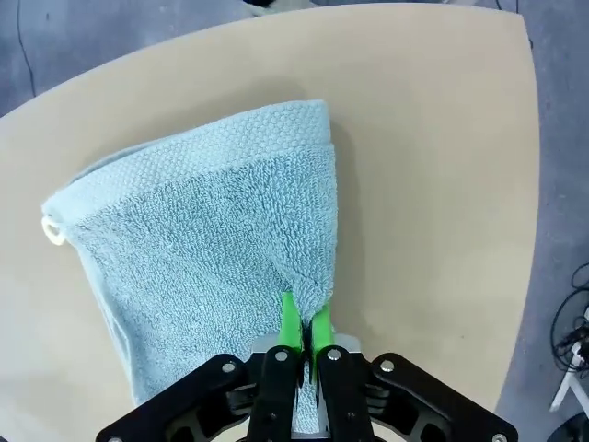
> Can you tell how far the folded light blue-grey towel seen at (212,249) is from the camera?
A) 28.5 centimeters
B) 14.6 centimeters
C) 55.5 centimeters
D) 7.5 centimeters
B
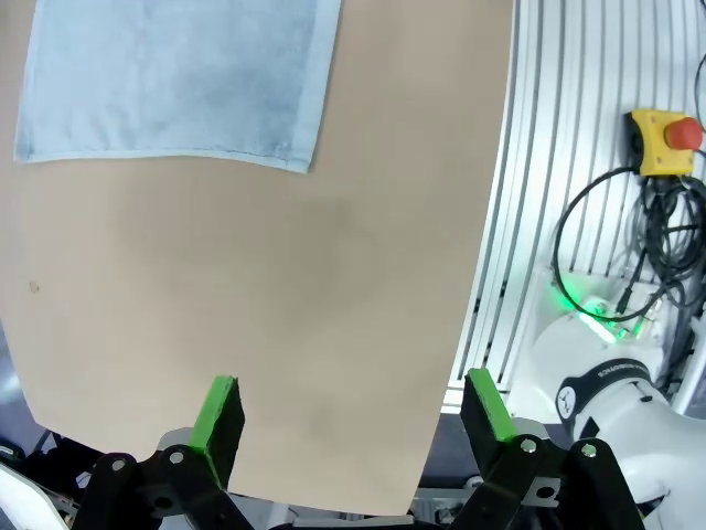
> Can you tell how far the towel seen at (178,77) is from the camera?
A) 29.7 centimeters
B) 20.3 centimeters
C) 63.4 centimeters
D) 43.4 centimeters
A
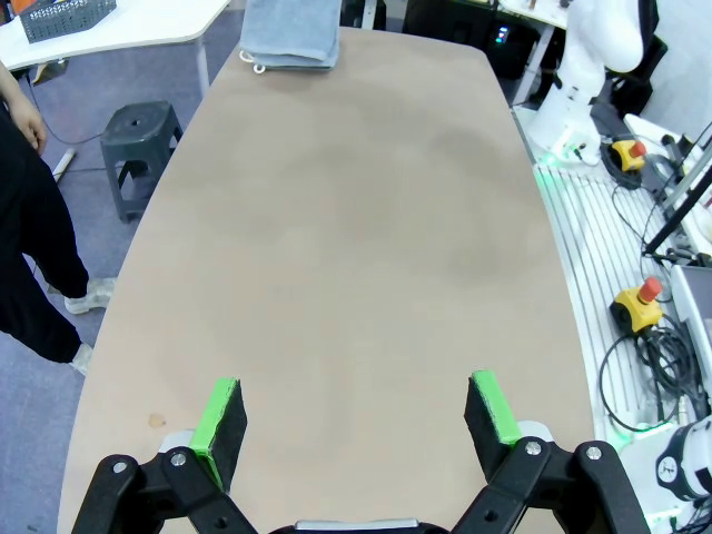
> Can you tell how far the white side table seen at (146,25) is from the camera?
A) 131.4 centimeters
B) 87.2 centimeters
B
